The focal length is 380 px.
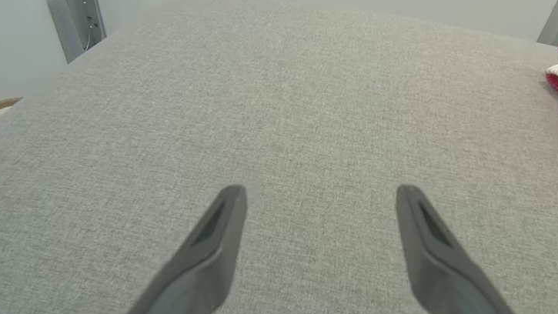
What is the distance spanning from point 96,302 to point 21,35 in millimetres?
682

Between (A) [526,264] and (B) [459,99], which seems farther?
(B) [459,99]

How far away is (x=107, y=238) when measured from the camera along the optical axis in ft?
0.661

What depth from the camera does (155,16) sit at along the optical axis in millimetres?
433

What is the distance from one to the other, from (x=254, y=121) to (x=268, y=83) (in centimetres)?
5.0

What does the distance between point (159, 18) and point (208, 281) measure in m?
0.406

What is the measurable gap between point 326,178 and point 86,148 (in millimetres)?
155

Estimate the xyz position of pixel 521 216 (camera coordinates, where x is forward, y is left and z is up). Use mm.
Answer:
(216, -149, -36)

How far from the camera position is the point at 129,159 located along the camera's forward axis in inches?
9.50

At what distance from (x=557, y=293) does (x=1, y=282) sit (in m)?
0.285

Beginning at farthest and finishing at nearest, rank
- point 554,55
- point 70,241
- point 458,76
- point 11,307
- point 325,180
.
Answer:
point 554,55
point 458,76
point 325,180
point 70,241
point 11,307

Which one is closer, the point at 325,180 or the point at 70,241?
the point at 70,241

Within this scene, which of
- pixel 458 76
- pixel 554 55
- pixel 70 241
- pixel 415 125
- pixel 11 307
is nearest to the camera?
pixel 11 307

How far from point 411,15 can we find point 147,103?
63.7 centimetres

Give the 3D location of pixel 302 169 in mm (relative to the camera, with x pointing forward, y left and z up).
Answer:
(237, -15, -8)

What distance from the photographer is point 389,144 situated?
256 mm

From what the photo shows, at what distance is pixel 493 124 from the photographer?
0.278m

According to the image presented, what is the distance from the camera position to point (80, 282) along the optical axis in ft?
0.611

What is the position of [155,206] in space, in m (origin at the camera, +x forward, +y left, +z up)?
(0.215, 0.069, -0.028)

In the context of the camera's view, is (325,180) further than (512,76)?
No

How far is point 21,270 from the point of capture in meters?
0.190

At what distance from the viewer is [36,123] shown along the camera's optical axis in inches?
10.80

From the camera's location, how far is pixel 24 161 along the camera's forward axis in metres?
0.243
